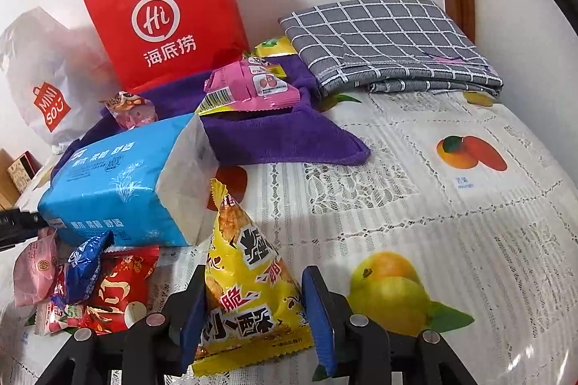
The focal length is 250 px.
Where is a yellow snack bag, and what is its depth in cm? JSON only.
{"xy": [255, 318], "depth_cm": 9.5}
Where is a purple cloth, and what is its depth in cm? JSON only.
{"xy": [298, 133], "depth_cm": 18.4}
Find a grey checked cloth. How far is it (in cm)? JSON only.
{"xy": [386, 44], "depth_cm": 27.8}
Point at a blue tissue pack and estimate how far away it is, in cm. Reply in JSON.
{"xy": [140, 184], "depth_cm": 13.1}
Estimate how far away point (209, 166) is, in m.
0.195
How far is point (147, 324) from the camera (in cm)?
7.1
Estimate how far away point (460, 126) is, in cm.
18.5
